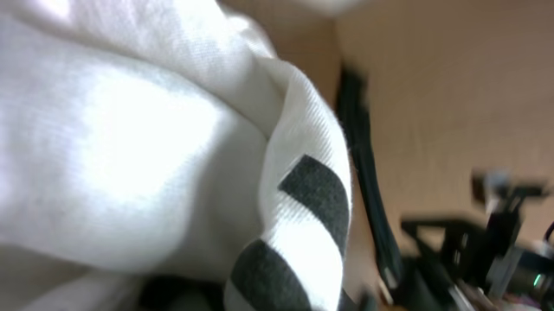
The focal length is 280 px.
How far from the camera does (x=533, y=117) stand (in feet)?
2.107

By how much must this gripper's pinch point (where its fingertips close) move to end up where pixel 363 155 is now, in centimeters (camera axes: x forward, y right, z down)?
(70.3, 24.0, -3.4)

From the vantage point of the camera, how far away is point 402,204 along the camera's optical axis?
0.784m

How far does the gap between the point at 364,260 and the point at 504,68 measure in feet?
1.892

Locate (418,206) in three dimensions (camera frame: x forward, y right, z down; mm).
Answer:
(763, 379, 139)

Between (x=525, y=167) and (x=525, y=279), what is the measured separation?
0.471 metres

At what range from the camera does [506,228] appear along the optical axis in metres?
0.319

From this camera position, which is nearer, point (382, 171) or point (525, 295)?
point (525, 295)

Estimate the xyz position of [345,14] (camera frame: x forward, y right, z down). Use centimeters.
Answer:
(86.9, 20.5, -44.1)

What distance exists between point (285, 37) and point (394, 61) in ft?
1.201

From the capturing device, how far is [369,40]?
32.88 inches

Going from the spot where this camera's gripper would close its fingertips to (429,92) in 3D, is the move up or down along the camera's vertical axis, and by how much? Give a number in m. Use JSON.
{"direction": "up", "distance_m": 0.206}

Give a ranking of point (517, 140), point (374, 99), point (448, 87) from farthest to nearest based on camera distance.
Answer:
point (374, 99), point (448, 87), point (517, 140)

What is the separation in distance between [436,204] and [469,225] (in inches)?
17.93

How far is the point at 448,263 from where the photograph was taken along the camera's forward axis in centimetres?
33.3

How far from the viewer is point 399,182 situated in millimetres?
788

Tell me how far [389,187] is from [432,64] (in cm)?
35.3

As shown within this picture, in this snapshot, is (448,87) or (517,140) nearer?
(517,140)

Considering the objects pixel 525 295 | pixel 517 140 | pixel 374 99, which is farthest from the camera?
pixel 374 99

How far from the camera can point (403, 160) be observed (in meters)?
0.782

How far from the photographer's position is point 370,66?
832 millimetres

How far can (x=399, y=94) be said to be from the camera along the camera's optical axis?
791 millimetres

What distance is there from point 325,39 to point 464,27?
35.5 centimetres

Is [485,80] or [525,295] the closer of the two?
[525,295]

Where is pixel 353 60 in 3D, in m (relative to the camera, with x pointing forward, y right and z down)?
(0.861, 0.227, -0.292)

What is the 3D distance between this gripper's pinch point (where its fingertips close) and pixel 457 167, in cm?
77.5
